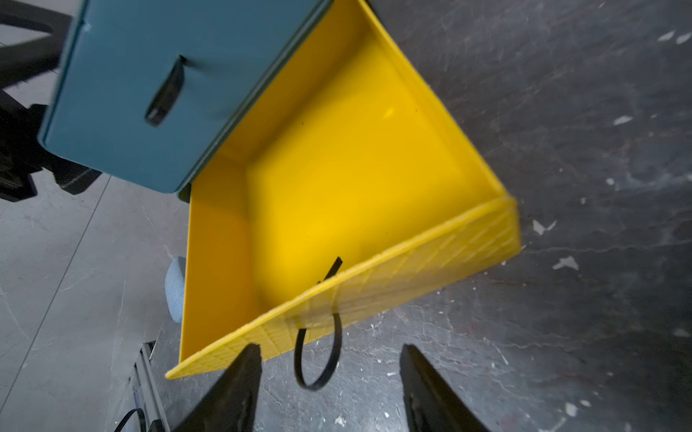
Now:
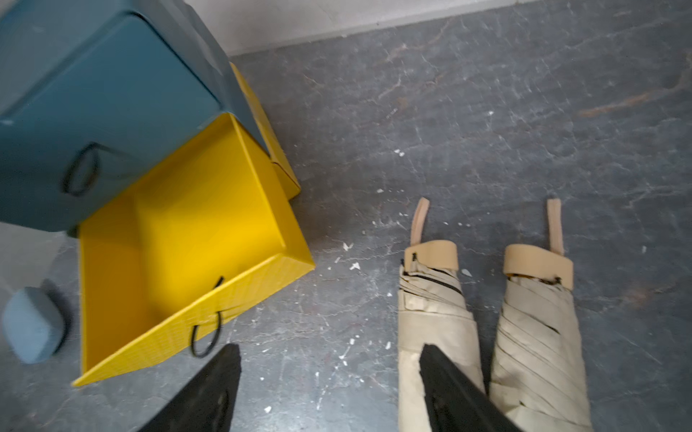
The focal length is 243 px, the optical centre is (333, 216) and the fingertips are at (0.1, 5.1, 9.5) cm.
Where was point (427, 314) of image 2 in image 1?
out of view
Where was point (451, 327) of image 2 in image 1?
out of view
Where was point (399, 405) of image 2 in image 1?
out of view
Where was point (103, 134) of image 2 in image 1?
[190, 42]
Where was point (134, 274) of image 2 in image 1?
[240, 249]
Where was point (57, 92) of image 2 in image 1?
out of view
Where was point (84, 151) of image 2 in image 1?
[173, 70]
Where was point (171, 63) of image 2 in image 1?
out of view
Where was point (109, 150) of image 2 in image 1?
[197, 66]
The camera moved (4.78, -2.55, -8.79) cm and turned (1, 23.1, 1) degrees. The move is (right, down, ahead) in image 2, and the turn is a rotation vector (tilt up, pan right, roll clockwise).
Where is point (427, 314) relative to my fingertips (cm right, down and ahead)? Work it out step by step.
Match in image 1: out of view, so can't triangulate
Depth ≈ 20.2 cm
Right of the camera ≈ 7.9 cm
Down from the camera ≈ 7.6 cm
Offset = (right, down, depth) − fingertips = (7.9, 7.6, 20.2) − (0.1, 5.1, 9.5) = (7.8, 2.5, 10.7) cm
Between the fingers? no
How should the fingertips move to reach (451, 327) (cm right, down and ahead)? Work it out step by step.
Match in image 1: out of view, so can't triangulate
Depth ≈ 19.0 cm
Right of the camera ≈ 9.3 cm
Down from the camera ≈ 8.1 cm
Offset = (right, down, depth) − fingertips = (9.3, 8.1, 19.0) − (0.1, 5.1, 9.5) = (9.2, 3.0, 9.5) cm
Between the fingers? no
